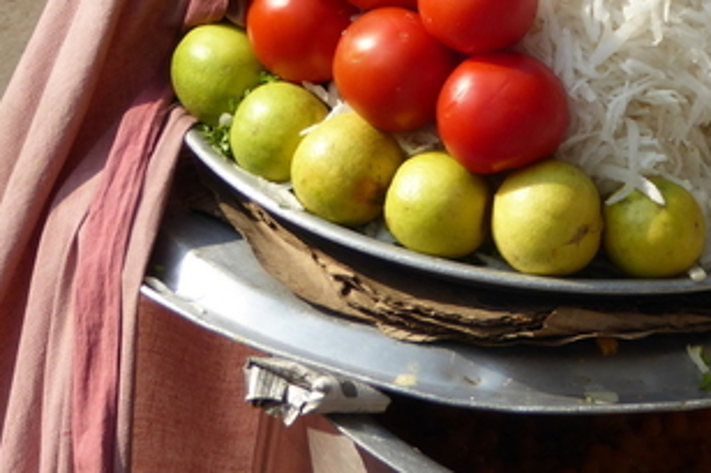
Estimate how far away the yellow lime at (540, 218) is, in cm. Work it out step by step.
Endpoints: (549, 160), (549, 276)
True span ≈ 14.8 cm
Span in the image = 276 - 160 = 116 px
Focal length ≈ 1510 px
Depth = focal length × true span / span in the image = 1510 × 14.8 / 116 = 192.7 cm
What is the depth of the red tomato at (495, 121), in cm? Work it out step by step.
Endpoints: (435, 117), (570, 116)
True span ≈ 17.4 cm
Span in the image = √((570 - 435)² + (117 - 116)²) = 135 px
Depth = focal length × true span / span in the image = 1510 × 17.4 / 135 = 194.6 cm
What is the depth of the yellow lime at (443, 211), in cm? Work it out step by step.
Endpoints: (435, 150), (435, 257)
True span ≈ 13.6 cm
Span in the image = 257 - 150 = 107 px
Depth = focal length × true span / span in the image = 1510 × 13.6 / 107 = 191.9 cm
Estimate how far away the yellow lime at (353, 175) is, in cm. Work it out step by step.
Endpoints: (364, 119), (323, 219)
True span ≈ 14.2 cm
Span in the image = √((364 - 323)² + (219 - 119)²) = 108 px
Depth = focal length × true span / span in the image = 1510 × 14.2 / 108 = 198.5 cm
